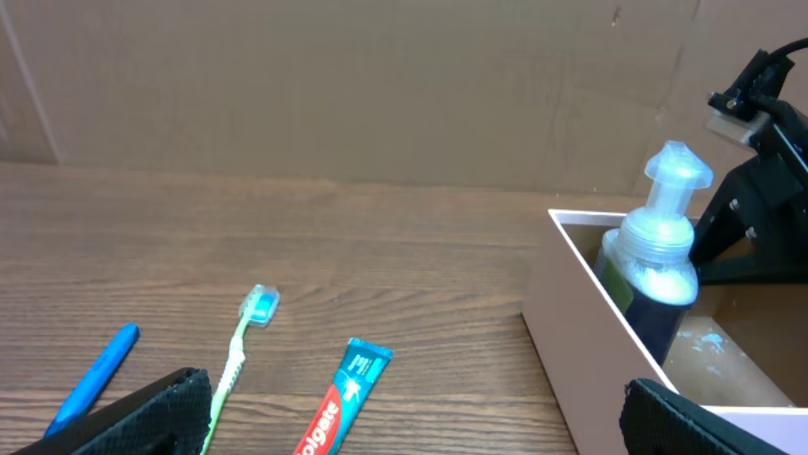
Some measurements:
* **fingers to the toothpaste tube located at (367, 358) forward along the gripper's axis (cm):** 17.5
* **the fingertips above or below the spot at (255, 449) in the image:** above
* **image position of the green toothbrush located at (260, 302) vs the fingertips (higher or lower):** higher
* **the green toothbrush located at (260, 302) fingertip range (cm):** 29.3
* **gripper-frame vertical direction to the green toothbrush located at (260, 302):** down
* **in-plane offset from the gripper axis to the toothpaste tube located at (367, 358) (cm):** left by 3.4, then down by 14.2
